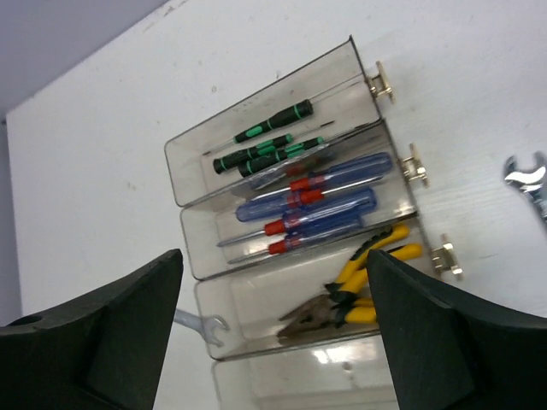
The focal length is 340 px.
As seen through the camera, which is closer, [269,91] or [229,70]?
[269,91]

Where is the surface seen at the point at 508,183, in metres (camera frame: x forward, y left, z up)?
(0.278, -0.194, 0.020)

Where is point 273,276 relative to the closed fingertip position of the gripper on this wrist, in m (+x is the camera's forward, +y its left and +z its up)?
(0.216, 0.002, -0.051)

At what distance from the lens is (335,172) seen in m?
0.326

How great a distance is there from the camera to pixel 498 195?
281 mm

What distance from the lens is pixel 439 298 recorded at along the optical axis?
0.293ft

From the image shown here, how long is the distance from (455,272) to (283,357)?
190 millimetres

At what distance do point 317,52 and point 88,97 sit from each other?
38.4cm

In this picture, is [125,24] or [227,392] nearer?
[227,392]

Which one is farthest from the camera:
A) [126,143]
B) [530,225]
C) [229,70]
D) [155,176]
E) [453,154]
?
[126,143]

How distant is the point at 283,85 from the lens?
377 mm

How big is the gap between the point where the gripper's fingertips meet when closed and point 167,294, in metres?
0.046

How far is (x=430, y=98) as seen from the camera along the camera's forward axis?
31.2cm

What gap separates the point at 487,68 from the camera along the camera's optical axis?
11.53 inches

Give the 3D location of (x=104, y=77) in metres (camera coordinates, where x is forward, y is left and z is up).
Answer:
(0.519, 0.270, 0.203)

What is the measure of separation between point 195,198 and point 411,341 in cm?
32.1

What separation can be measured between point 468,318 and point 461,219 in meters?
0.249

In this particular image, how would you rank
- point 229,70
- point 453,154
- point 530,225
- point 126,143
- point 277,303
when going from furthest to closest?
1. point 126,143
2. point 229,70
3. point 277,303
4. point 453,154
5. point 530,225

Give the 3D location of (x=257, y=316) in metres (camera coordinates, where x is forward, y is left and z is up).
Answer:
(0.369, 0.022, -0.120)

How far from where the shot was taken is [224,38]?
1.389 ft

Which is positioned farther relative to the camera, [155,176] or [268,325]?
[155,176]

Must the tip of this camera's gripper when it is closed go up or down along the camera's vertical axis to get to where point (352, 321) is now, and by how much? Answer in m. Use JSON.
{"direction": "down", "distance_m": 0.076}

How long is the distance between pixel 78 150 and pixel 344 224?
45.0 cm

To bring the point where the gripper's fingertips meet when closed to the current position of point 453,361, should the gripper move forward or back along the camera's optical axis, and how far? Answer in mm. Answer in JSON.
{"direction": "back", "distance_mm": 71}

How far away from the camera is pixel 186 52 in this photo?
17.68 inches

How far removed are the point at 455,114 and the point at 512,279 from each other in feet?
0.492

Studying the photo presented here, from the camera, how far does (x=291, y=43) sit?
38.1 cm
